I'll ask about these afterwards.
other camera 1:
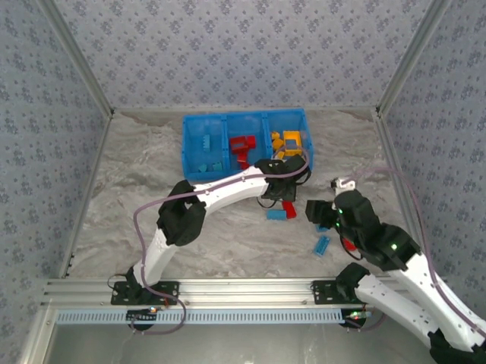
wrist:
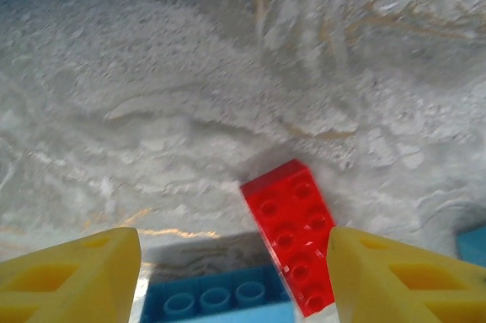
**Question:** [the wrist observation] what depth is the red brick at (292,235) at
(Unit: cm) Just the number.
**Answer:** 14.4

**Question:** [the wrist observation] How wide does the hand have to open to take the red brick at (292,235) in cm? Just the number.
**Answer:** 3.1

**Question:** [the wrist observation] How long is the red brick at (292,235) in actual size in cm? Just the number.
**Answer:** 6.5

